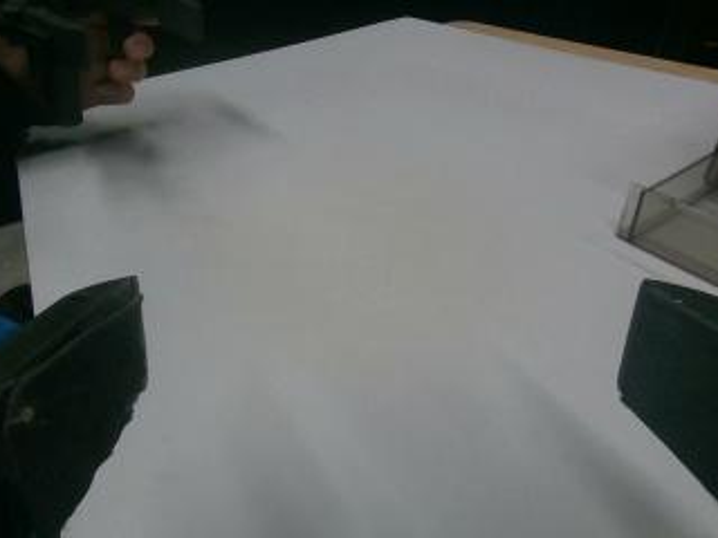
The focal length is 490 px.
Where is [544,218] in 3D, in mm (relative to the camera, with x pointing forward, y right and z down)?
(268, 99, -27)

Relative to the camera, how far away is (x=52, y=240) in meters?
0.284

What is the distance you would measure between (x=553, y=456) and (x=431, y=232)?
0.438 ft

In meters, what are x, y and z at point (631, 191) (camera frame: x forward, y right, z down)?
(0.233, 0.126, -0.036)

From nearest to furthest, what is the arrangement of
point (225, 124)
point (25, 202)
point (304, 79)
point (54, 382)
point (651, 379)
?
1. point (54, 382)
2. point (651, 379)
3. point (25, 202)
4. point (225, 124)
5. point (304, 79)

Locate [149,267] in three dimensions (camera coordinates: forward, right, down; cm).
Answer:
(25.6, -11.3, -0.1)

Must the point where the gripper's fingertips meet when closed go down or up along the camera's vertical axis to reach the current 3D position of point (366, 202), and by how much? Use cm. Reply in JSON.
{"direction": "up", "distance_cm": 4.6}

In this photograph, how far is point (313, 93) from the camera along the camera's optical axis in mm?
451

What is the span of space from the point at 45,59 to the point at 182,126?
14.7cm

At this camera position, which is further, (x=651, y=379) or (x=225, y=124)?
(x=225, y=124)

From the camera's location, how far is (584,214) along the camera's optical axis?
0.269 m

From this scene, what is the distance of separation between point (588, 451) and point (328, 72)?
0.436m

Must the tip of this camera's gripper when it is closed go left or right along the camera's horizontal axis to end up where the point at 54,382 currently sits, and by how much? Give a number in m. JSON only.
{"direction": "left", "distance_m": 0.042}

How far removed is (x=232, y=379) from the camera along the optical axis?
0.193 metres

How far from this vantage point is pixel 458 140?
1.154ft

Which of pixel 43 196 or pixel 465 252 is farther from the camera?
pixel 43 196

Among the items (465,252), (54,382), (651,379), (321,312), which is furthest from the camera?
(465,252)

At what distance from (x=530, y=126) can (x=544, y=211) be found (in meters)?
0.116

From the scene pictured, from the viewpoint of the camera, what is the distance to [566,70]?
1.468 feet

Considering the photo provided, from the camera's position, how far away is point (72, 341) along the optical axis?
6.5cm

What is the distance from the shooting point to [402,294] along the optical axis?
227mm

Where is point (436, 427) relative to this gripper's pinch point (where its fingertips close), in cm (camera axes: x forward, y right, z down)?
(5.9, 2.4, 4.9)

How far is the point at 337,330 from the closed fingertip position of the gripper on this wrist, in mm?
101

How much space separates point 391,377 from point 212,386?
71mm

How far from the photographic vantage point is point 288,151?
1.171ft

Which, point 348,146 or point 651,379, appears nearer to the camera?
point 651,379

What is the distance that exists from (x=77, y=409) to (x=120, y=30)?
367 millimetres
